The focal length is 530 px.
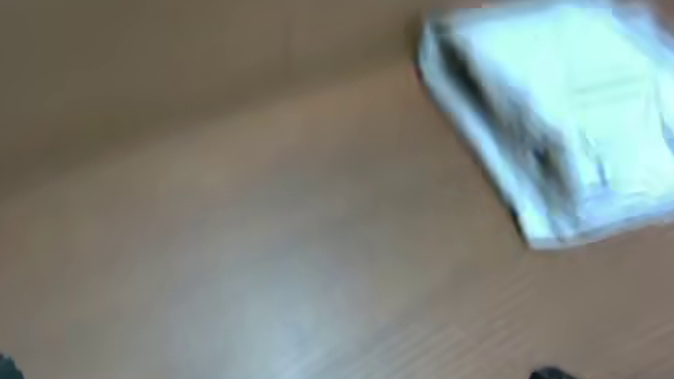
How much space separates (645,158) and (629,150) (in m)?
0.027

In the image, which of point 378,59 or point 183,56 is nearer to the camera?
point 183,56

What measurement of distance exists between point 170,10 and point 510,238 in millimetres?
382

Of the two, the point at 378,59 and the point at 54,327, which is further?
the point at 378,59

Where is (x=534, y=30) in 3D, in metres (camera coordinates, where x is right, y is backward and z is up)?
(0.198, -0.562, 0.161)

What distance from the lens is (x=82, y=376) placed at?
16.23 inches

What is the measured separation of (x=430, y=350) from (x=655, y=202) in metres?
0.293

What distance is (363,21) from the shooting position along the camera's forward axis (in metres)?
0.568

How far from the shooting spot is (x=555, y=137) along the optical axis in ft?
1.702

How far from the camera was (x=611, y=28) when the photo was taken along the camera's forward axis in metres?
0.618

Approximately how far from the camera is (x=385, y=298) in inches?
19.35

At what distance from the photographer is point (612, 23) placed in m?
0.624

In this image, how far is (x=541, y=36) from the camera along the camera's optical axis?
0.562m

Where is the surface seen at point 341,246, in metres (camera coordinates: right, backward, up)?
(0.002, -0.506, -0.054)

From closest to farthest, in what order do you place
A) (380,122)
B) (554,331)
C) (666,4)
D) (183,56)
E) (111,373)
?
1. (111,373)
2. (183,56)
3. (554,331)
4. (380,122)
5. (666,4)

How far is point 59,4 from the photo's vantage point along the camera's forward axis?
0.354 metres

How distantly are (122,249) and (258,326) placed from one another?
0.143 metres
